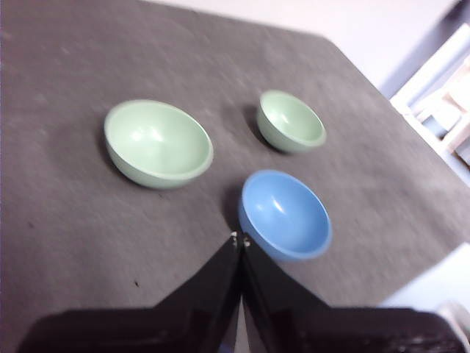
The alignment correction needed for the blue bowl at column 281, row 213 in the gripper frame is 6.3 centimetres right and 15.8 centimetres down.
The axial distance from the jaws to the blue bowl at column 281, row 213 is 34.2 centimetres.
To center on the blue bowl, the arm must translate right.
